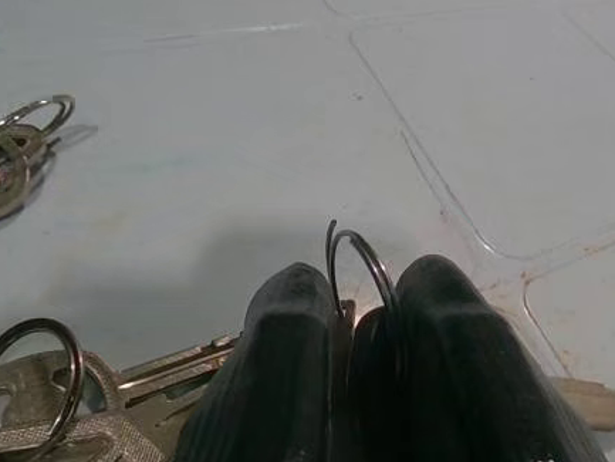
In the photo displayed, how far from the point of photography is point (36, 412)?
3.78 inches

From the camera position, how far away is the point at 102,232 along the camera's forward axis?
0.417ft

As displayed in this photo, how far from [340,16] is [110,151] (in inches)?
4.46

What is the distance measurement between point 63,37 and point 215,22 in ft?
0.159

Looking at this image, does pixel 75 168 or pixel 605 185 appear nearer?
pixel 75 168

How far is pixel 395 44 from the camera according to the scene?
212 millimetres

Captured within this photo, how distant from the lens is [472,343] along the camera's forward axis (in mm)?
70

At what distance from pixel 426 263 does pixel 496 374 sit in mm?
37

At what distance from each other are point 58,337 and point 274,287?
4.1cm

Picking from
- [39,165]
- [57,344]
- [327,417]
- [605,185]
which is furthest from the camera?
[605,185]

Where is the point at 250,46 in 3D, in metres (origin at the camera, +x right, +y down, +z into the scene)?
(-0.019, -0.060, 0.192)

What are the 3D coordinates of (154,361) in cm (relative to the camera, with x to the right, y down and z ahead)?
(-2.8, 2.4, 10.6)

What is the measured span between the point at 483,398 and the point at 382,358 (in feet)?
0.144

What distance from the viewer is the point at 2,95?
0.152 m

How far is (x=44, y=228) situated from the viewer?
0.411 ft

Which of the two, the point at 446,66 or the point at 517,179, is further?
the point at 446,66

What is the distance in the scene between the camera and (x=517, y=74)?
0.214 metres

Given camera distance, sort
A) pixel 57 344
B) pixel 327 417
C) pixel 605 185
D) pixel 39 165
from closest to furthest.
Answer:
pixel 327 417
pixel 57 344
pixel 39 165
pixel 605 185

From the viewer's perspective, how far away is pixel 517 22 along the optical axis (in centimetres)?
24.9

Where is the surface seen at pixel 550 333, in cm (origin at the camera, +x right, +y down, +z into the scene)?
(5.4, 2.3, 12.8)

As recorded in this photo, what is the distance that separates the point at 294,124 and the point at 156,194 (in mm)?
48

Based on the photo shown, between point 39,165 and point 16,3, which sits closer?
point 39,165

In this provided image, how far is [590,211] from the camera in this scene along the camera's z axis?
0.164m
